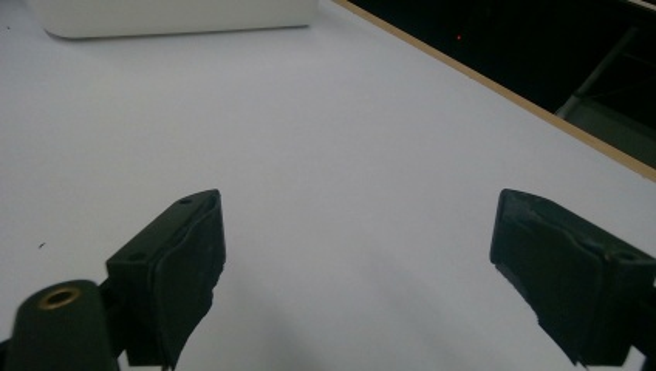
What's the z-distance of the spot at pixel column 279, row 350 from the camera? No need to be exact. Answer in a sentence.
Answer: The camera's distance to the spot at pixel column 279, row 350 comes out to 0.13 m.
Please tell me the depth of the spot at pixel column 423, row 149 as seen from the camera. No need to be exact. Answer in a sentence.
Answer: In camera coordinates, the spot at pixel column 423, row 149 has a depth of 0.27 m.
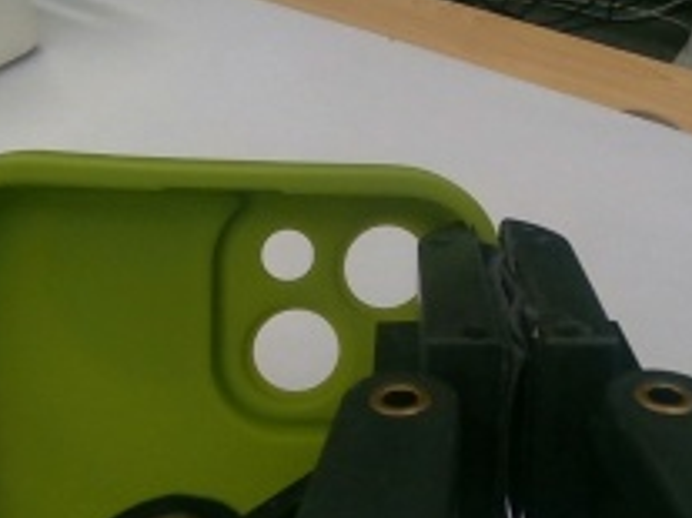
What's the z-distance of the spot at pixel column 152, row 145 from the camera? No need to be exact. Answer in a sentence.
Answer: The camera's distance to the spot at pixel column 152, row 145 comes out to 0.36 m.
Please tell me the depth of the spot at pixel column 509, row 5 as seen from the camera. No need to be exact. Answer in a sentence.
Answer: In camera coordinates, the spot at pixel column 509, row 5 has a depth of 1.86 m.
